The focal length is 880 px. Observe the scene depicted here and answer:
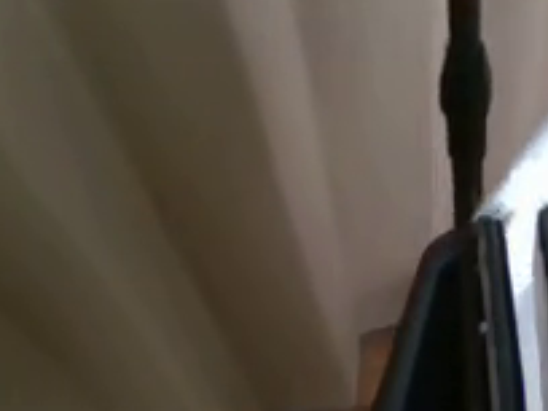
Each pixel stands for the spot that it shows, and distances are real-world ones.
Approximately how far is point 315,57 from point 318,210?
182 millimetres

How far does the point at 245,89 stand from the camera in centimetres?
83.7

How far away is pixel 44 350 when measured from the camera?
943 mm

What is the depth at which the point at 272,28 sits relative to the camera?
2.776 ft

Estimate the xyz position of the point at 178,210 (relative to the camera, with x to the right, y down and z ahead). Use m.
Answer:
(-0.095, 0.008, 0.961)

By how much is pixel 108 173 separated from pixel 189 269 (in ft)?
0.699

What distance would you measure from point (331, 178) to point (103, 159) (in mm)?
342

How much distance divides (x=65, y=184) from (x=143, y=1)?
16.4 cm

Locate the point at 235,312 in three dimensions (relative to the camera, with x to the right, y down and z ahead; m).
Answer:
(-0.045, 0.134, 1.106)

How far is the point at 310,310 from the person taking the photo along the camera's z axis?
1.109m

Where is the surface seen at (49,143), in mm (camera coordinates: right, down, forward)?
(-174, -47, 757)

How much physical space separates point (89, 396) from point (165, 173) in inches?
11.24

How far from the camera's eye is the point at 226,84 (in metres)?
0.830

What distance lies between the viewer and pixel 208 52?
2.632 ft

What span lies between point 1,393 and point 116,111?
0.952ft

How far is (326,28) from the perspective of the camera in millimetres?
927

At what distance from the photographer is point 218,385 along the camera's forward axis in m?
1.128

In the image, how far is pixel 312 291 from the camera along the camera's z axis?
1.078 metres
